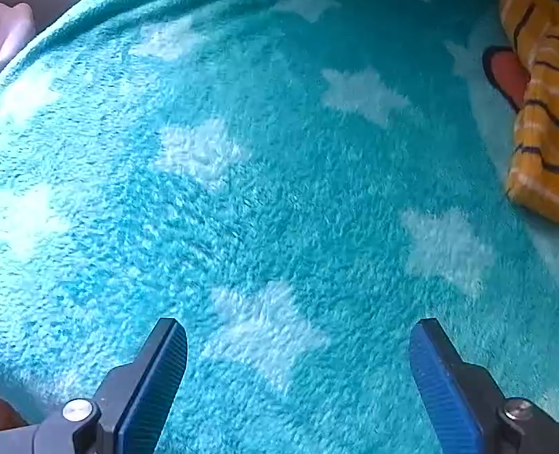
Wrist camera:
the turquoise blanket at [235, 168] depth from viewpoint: 23 centimetres
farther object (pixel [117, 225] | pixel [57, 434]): pixel [117, 225]
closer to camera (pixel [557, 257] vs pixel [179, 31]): pixel [557, 257]
